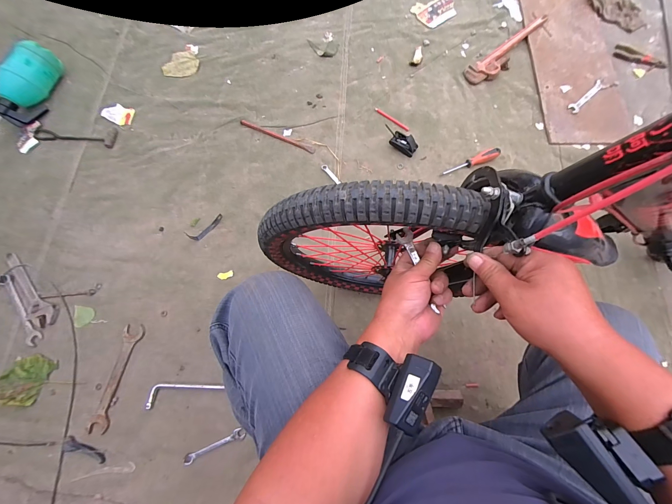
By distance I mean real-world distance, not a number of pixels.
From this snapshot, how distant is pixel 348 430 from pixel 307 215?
24.2 centimetres

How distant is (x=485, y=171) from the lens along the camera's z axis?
0.326 metres

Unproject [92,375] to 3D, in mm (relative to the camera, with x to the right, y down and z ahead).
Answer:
(-650, 329, 763)

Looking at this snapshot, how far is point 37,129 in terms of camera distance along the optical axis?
2.930 feet

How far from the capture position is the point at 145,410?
2.370 ft

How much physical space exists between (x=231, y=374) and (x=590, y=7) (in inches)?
63.77

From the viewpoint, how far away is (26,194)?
2.726ft

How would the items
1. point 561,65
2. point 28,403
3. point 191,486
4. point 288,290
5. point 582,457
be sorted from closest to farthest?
1. point 582,457
2. point 288,290
3. point 191,486
4. point 28,403
5. point 561,65

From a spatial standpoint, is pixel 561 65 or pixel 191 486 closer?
pixel 191 486

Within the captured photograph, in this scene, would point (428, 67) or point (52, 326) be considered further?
point (428, 67)

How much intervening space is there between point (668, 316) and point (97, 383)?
1.508 metres

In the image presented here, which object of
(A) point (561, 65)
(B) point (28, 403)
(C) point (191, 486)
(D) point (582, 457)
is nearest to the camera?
(D) point (582, 457)

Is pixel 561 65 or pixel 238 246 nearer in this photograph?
pixel 238 246

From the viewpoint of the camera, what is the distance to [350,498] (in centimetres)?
24.5

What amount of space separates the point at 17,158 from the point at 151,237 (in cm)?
50.4

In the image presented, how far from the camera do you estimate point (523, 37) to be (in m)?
1.013

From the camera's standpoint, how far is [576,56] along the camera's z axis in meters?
0.987

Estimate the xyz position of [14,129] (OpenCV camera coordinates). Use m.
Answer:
(-0.960, -0.367, 0.856)

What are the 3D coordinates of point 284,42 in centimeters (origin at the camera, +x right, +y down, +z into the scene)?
(-18.4, -75.0, 102.6)

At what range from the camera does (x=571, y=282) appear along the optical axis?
0.243 m

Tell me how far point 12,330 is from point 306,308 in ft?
2.953

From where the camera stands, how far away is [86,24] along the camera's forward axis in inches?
39.92

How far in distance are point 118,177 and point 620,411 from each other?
114.5cm
